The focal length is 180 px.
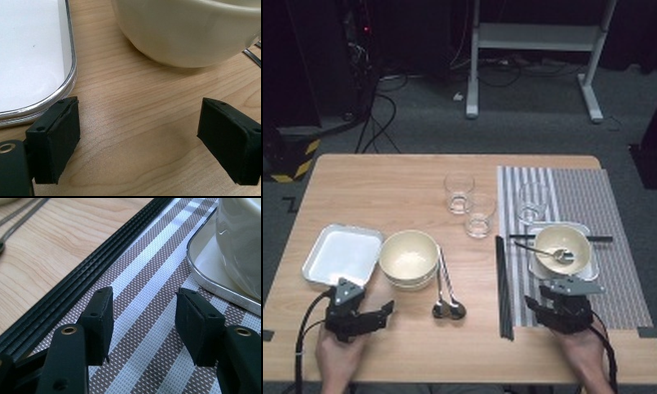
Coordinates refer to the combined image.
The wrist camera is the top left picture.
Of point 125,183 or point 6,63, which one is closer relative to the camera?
point 125,183

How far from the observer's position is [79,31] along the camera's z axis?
5.82 inches

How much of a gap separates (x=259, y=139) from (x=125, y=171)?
64mm

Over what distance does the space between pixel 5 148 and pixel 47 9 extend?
131mm

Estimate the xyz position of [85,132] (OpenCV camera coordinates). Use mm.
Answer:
(-27, 21, 104)

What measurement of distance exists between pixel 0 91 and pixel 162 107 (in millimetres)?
102

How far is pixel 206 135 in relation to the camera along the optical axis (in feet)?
0.29

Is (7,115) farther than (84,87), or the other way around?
(84,87)

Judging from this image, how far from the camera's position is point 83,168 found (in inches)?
3.71

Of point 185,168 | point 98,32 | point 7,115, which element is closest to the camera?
point 7,115

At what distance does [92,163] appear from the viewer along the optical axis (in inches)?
3.77

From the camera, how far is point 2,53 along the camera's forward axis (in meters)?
0.12

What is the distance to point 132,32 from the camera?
12.0 centimetres

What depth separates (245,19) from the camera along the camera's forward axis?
0.262ft

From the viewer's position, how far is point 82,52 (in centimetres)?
13.6

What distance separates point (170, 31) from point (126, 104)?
0.169 ft

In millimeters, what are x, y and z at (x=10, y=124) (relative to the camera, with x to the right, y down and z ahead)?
(-62, 14, 88)

